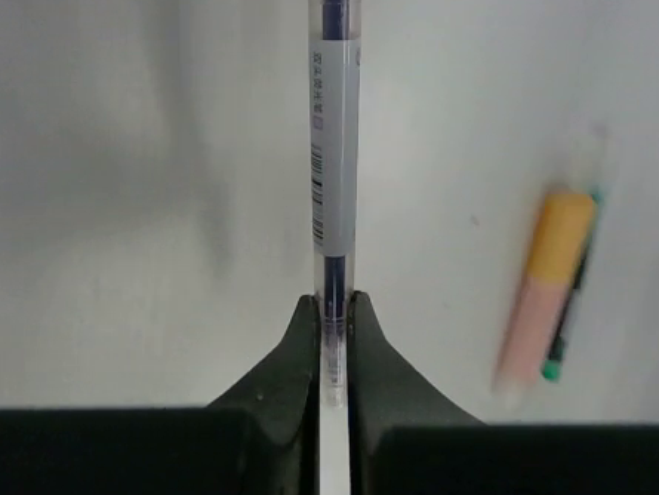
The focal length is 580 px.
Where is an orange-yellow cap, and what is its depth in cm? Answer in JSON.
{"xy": [566, 215], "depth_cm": 26.1}
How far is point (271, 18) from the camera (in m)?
0.159
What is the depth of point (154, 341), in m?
0.178
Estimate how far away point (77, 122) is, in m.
0.142
